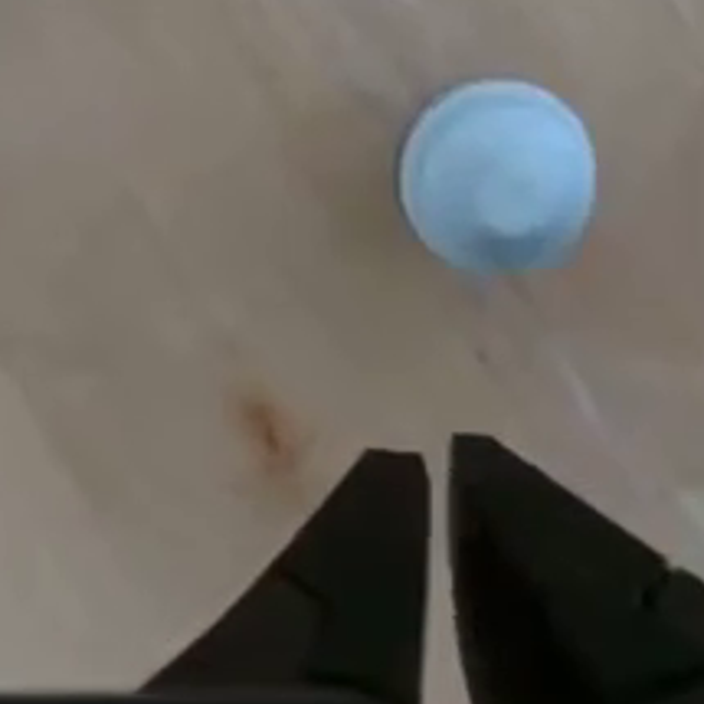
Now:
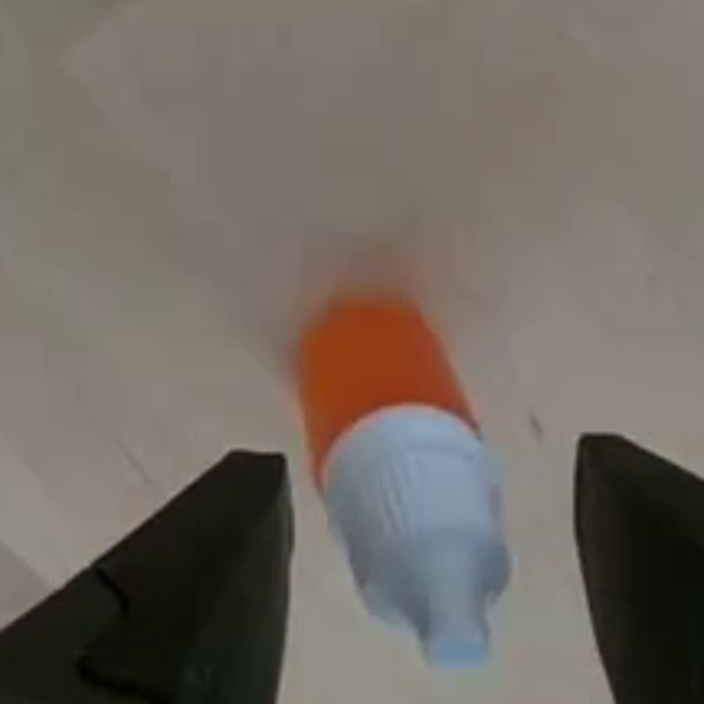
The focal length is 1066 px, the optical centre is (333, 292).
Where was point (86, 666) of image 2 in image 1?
on the gripper
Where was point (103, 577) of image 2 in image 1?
on the gripper
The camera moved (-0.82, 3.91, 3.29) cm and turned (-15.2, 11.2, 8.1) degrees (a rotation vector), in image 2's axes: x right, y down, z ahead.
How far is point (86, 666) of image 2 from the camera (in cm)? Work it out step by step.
In image 1: it moves with the camera, so can't triangulate
Depth by eye ≈ 6.0 cm
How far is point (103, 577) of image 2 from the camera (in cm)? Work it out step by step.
In image 1: it moves with the camera, so can't triangulate
Depth by eye ≈ 7.2 cm
